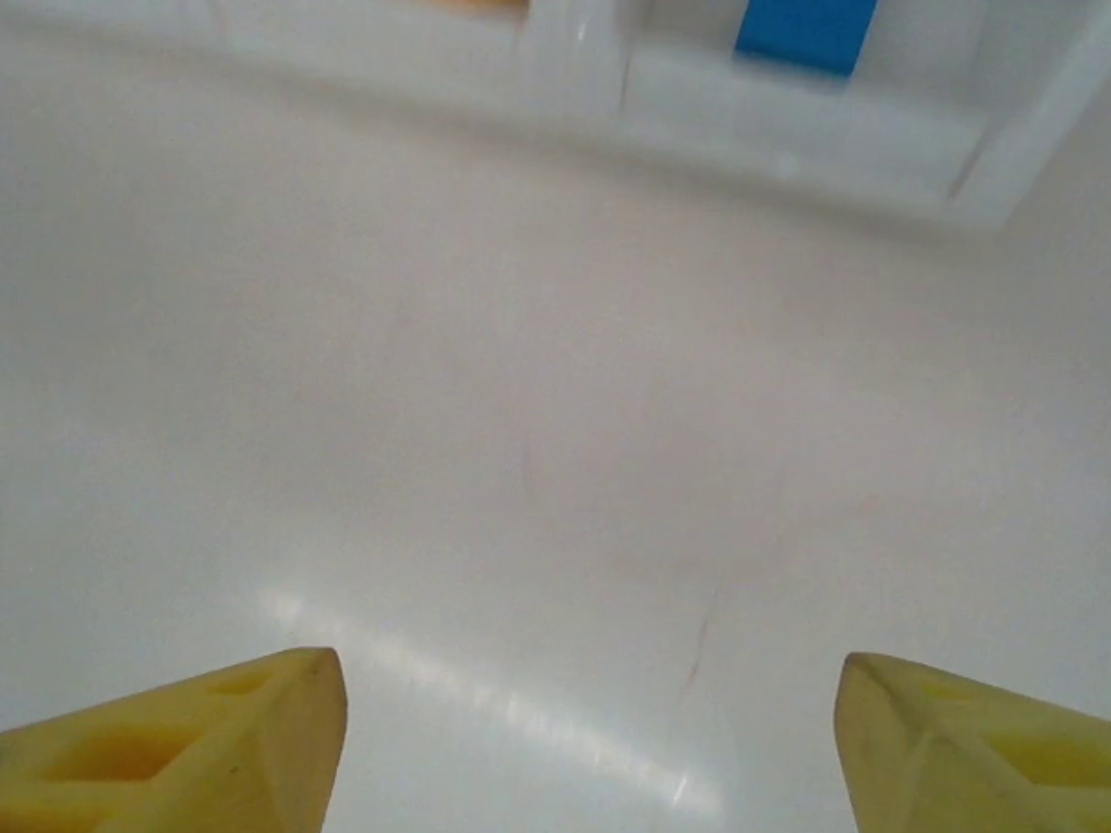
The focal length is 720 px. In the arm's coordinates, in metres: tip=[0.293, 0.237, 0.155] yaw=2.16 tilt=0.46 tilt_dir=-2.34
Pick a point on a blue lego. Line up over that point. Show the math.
Blue lego: at (809, 26)
Spot straight below the gripper: (635, 525)
Gap right in the picture ≈ 0.048 m
Gap up in the picture ≈ 0.138 m
Picture right, in the arm's axes = (cos(yaw), sin(yaw)) = (cos(2.16), sin(2.16)) = (-0.556, 0.831)
Picture up, in the arm's axes = (-sin(yaw), cos(yaw)) = (-0.831, -0.556)
Move = gap right × picture right + gap up × picture up = 0.048 × (-0.556, 0.831) + 0.138 × (-0.831, -0.556) = (-0.141, -0.037) m
Goal = tip + move = (0.293, 0.237) + (-0.141, -0.037) = (0.152, 0.200) m
Length of the move = √((-0.141)² + (-0.037)²) = 0.146 m
Lined up to begin with (within 0.02 m)? 0.146 ≥ 0.02, so no
